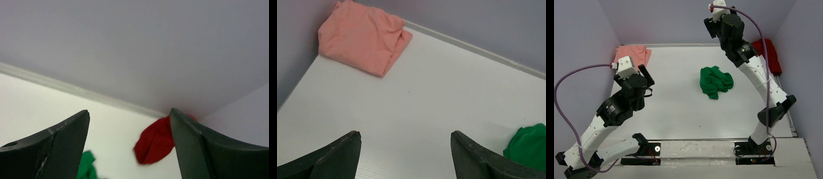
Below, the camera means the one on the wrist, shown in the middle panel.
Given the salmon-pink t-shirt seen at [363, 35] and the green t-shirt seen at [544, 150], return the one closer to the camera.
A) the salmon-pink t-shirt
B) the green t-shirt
B
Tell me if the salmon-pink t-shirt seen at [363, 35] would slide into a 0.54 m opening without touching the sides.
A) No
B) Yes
B
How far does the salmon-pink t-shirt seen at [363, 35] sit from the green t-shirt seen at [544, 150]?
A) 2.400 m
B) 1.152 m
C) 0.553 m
C
